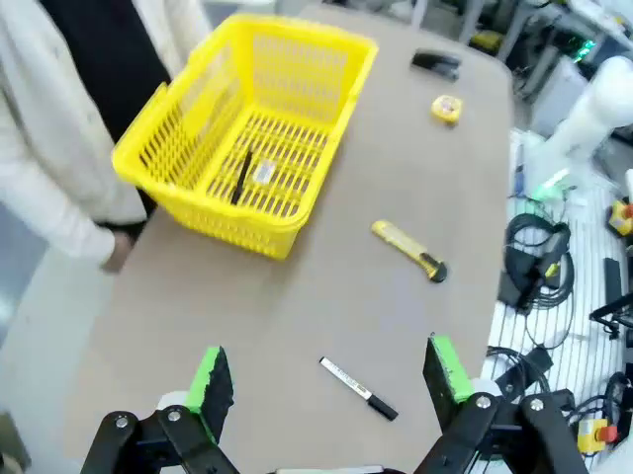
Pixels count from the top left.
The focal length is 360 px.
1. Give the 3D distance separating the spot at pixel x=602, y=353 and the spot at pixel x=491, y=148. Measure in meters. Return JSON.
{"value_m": 0.580}
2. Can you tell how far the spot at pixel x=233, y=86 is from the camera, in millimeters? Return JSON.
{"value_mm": 593}
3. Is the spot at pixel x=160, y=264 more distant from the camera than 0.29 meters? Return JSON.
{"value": true}
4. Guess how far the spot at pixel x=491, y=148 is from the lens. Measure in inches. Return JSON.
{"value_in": 26.6}
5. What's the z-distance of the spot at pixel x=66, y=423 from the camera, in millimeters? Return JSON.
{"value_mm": 418}
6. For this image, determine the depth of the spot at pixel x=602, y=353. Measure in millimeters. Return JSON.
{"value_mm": 641}
